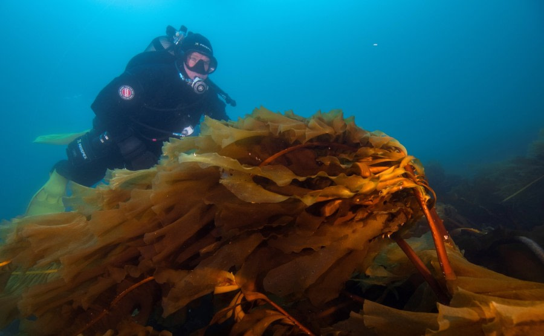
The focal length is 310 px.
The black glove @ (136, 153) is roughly 0.5 feet across.
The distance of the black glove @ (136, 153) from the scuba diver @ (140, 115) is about 0.7 feet.
